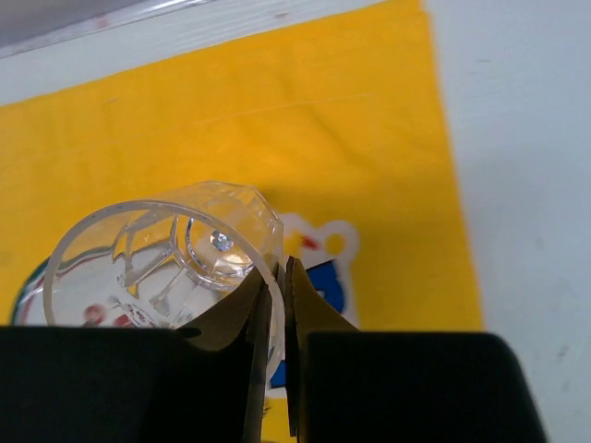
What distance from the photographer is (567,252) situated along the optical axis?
9.70 inches

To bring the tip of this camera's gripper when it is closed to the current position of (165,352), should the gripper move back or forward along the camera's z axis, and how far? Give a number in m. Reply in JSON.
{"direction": "back", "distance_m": 0.114}

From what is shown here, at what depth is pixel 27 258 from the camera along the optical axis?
0.299m

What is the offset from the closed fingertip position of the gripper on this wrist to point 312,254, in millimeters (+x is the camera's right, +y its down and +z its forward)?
(19, 4, 119)

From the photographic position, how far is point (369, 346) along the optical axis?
0.033 m

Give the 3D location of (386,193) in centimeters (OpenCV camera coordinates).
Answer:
(6.4, -2.4, 25.7)

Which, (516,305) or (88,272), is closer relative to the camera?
(88,272)

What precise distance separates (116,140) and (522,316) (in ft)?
1.077

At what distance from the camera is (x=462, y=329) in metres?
0.261

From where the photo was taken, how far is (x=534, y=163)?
243mm

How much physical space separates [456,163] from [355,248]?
3.60 inches

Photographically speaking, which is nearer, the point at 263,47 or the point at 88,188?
the point at 263,47

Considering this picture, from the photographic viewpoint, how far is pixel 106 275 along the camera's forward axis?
14.2 centimetres

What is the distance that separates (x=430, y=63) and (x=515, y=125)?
0.071 meters

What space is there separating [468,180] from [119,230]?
0.723 feet

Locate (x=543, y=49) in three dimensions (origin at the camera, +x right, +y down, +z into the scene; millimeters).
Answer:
(163, -117, 235)

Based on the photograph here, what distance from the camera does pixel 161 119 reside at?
0.273 m

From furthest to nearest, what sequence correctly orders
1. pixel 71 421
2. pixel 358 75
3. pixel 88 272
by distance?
pixel 358 75, pixel 88 272, pixel 71 421

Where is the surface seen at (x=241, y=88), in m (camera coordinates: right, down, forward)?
(-0.040, -0.101, 0.262)

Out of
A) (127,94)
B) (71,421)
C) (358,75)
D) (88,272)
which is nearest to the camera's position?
(71,421)

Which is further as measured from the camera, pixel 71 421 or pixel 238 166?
pixel 238 166

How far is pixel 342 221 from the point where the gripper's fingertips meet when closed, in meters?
0.122

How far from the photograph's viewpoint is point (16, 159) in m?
0.293

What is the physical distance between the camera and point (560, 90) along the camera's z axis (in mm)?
236

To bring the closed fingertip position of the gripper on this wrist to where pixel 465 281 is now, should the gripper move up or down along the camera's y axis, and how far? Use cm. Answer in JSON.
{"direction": "down", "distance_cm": 2.3}

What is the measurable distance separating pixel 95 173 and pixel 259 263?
0.221 m

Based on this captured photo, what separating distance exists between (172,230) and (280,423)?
0.201m
